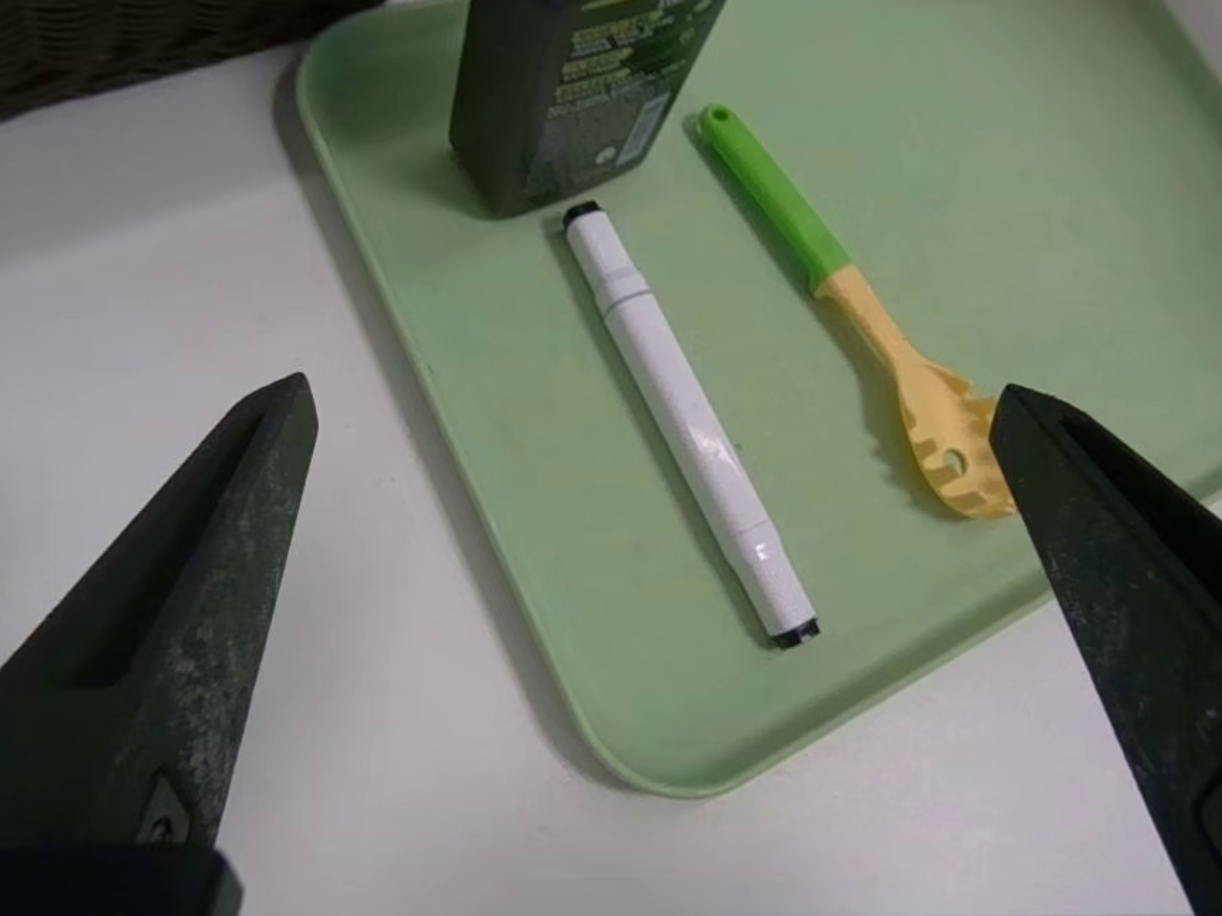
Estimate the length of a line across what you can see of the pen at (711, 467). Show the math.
True size ≈ 15.2 cm
Endpoints: (576, 206), (801, 642)
Size in pixels = √((801 - 576)² + (642 - 206)²) = 491 px
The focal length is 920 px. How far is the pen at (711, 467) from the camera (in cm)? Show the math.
Distance = focal length × true size / size in pixels = 920 × 15.2 / 491 = 28.5 cm
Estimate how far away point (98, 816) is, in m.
0.064
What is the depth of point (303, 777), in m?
0.236
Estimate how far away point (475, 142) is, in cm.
28.3
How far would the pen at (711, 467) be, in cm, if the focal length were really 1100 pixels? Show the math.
Distance = focal length × true size / size in pixels = 1100 × 15.2 / 491 = 34.1 cm
